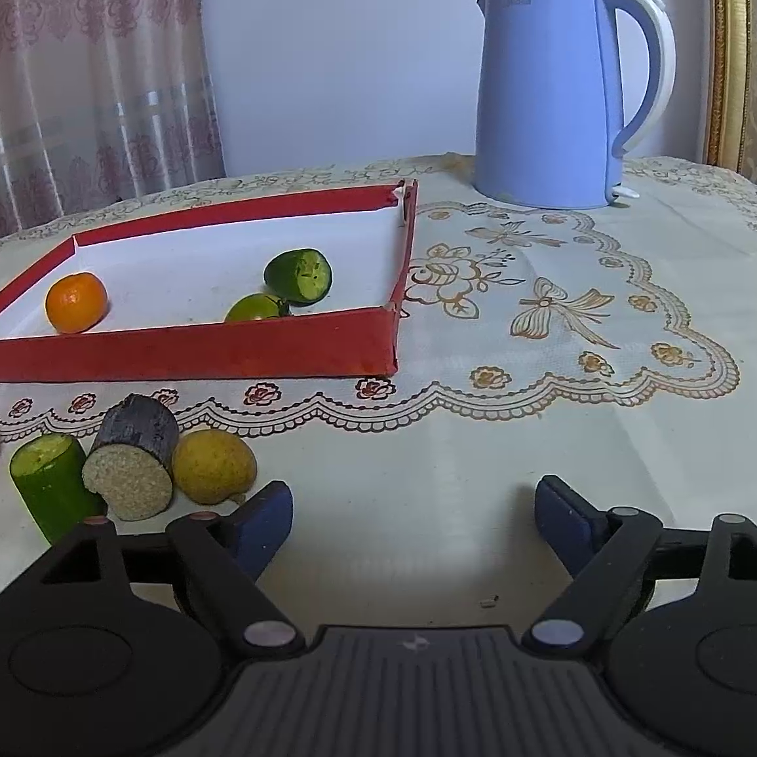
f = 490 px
<question>If the photo is rotated 180 degrees, on which side of the blue kettle located at (555, 138) does the green fruit located at (300, 274) appear, left or right?</question>
<answer>Right.</answer>
<question>At a constant speed, which of the yellowish fruit located at (213, 466) or the green fruit located at (300, 274) would the camera reach later if heading straight for it?</question>
<answer>The green fruit.</answer>
<question>A box must be placed so both the green fruit located at (300, 274) and the blue kettle located at (555, 138) are to its left in the image. Which one should it sit just beside, the blue kettle located at (555, 138) or the green fruit located at (300, 274)?</question>
<answer>The blue kettle.</answer>
<question>Suppose the yellowish fruit located at (213, 466) and the blue kettle located at (555, 138) traded spots. Would the yellowish fruit located at (213, 466) then be farther from the camera than the blue kettle located at (555, 138)?</question>
<answer>Yes.</answer>
